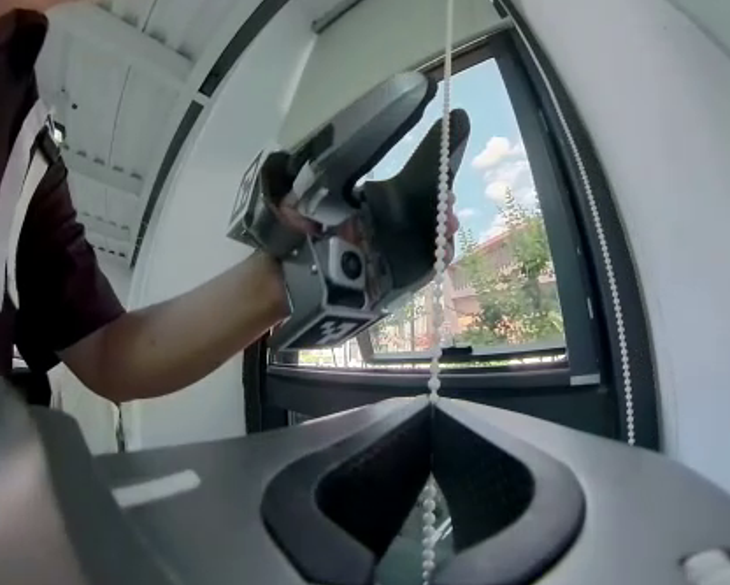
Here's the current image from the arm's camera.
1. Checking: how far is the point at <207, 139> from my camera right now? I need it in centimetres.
64.9 cm or so.
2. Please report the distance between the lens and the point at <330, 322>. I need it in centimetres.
That's 16.8 cm.
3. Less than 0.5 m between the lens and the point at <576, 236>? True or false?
True.
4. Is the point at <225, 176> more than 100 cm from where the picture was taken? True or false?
False.
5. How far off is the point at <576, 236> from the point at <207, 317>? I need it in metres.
It's about 0.383 m.
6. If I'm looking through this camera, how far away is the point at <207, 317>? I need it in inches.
It's roughly 8.4 in from the lens.
